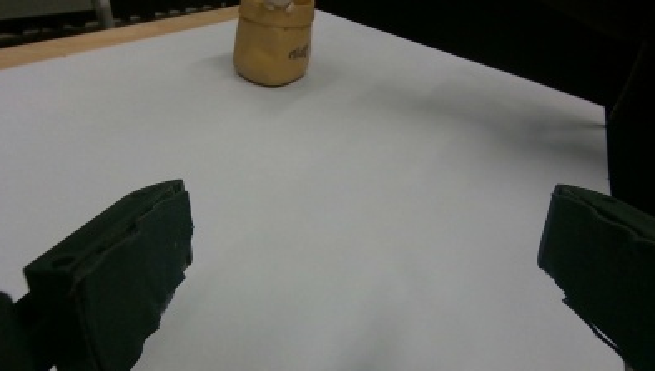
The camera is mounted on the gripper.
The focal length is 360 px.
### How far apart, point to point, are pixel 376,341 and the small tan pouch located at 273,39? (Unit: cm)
about 28.4 cm

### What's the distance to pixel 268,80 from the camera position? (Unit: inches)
about 14.4 in

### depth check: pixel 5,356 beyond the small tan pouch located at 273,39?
no

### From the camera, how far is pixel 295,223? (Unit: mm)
about 231 mm

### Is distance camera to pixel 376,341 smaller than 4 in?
no

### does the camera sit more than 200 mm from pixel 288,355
no

